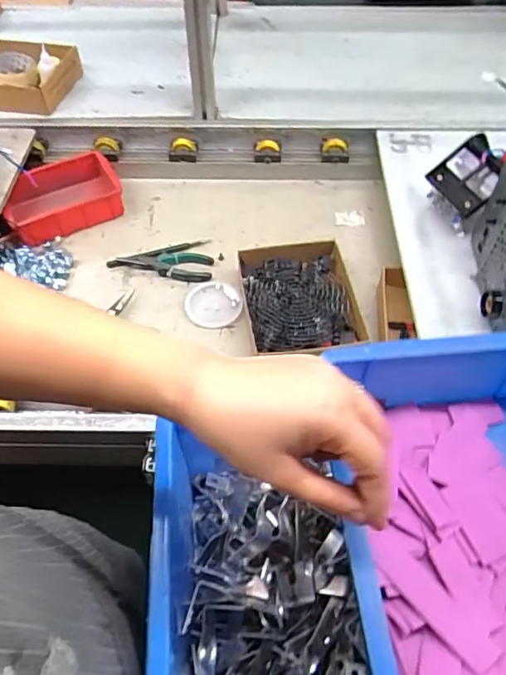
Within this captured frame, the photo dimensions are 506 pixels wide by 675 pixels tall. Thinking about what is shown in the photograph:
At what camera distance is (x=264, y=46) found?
1.133 m

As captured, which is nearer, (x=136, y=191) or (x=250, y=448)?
(x=250, y=448)

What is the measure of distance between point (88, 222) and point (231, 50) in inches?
22.52

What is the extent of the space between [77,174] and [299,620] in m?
0.837

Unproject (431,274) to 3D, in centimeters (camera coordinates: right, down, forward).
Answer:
(28.7, -10.2, 79.8)

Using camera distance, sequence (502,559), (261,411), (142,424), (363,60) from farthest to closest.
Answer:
(363,60)
(142,424)
(502,559)
(261,411)

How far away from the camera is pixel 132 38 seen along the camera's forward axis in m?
1.166

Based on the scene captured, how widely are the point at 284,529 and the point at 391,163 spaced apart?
2.265ft

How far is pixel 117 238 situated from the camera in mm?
892

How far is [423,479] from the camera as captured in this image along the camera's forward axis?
38.4 centimetres

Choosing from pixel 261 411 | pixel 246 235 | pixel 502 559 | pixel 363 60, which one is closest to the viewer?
pixel 261 411

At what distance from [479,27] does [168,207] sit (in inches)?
34.71

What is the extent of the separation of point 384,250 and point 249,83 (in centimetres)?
46.6

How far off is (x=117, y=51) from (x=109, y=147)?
37.5 centimetres

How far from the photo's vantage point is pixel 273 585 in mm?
401

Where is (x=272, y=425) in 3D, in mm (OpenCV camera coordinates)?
(10, 44, 247)

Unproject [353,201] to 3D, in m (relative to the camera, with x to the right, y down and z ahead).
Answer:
(0.188, -0.253, 0.927)

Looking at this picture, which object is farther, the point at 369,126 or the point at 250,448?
the point at 369,126

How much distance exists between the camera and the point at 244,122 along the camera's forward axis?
94.9 centimetres

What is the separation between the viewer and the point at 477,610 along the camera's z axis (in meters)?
0.321

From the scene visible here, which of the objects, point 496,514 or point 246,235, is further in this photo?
point 246,235

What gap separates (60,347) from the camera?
0.927 feet

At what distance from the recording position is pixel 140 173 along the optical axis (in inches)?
38.02
